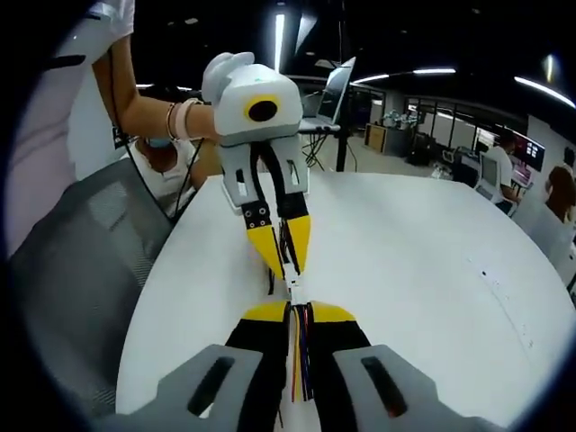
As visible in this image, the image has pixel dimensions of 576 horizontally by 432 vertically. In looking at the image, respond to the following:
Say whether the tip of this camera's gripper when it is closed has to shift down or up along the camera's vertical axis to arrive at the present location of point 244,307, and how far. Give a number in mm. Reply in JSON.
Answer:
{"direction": "down", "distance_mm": 51}

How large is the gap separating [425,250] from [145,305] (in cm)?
46.2

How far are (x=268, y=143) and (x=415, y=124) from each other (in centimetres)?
552.4

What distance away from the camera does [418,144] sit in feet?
12.874

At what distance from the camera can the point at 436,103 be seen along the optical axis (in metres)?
3.498

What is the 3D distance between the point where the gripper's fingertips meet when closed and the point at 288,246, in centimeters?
5.1

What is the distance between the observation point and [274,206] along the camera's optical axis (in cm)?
40.7

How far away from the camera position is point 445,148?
366.6 cm

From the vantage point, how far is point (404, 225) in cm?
35.8

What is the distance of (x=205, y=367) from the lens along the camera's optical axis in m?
0.043

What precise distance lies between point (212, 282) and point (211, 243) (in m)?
0.086

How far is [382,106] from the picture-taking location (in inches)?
187.97

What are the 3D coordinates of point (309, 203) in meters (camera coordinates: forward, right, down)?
(0.422, 0.032, -0.032)

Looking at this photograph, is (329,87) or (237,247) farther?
(329,87)

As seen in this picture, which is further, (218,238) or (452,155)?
(452,155)

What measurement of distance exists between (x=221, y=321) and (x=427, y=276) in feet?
0.980

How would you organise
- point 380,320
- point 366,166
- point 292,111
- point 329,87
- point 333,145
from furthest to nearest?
point 333,145, point 366,166, point 329,87, point 380,320, point 292,111

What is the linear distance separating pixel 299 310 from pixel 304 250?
5.5cm

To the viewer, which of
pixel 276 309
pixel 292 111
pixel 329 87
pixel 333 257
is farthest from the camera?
pixel 329 87

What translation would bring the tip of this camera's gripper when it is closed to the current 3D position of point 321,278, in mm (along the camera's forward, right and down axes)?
(119, 25, 26)

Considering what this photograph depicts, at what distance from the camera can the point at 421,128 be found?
4.015 metres

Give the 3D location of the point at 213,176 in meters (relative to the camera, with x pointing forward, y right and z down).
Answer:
(0.561, -0.260, -0.133)

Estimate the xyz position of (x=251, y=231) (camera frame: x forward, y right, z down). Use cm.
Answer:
(15.3, -3.5, 1.1)

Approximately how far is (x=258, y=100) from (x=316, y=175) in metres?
0.468

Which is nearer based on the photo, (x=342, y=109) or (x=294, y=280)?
(x=294, y=280)

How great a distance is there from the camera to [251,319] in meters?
0.084

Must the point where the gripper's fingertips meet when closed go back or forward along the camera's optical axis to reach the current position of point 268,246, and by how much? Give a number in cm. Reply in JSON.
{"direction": "forward", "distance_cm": 2.5}
